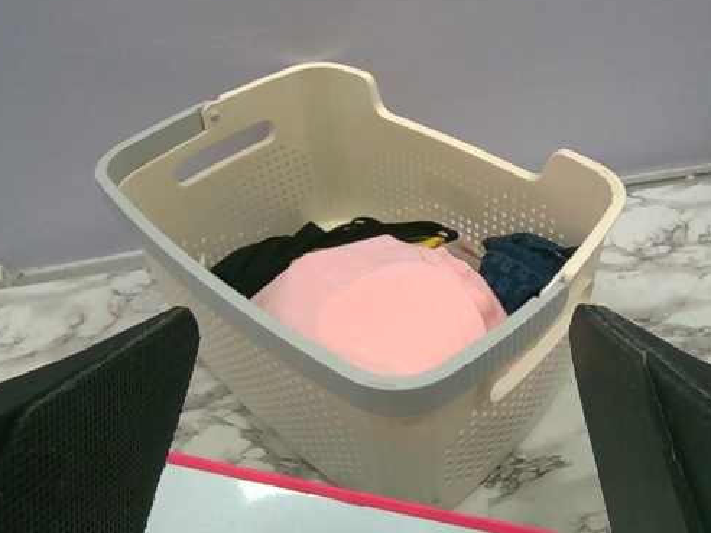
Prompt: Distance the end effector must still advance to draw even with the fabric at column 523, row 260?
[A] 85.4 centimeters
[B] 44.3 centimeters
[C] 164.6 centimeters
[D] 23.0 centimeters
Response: [D]

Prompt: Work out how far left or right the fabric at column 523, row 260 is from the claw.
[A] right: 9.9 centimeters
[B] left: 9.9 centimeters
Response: [A]

